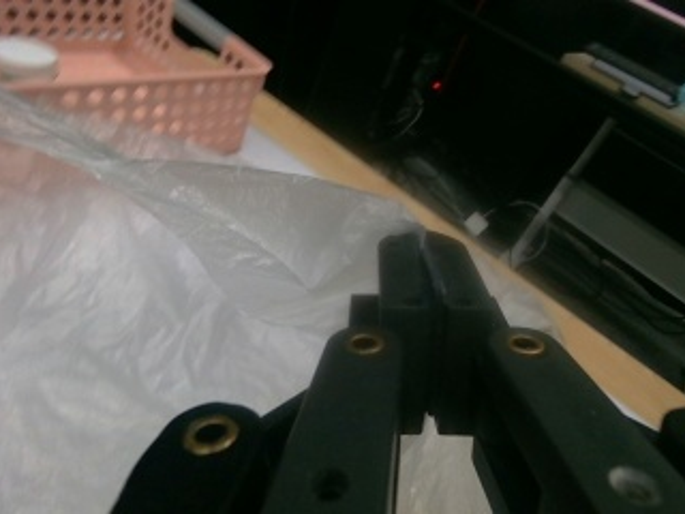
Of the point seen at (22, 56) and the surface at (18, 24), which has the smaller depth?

the point seen at (22, 56)

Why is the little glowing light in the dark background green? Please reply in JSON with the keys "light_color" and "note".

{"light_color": "red", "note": "The small glowing light is red, not green."}

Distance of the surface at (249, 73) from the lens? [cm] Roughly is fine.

about 38 centimetres

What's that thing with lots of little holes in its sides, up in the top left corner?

It's a pink plastic basket.

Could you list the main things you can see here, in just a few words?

Black gripper, clear plastic sheet or bag, pink basket, table edge, cables

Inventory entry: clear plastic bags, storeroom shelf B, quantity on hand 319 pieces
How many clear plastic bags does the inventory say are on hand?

The inventory lists 319 pieces on hand.

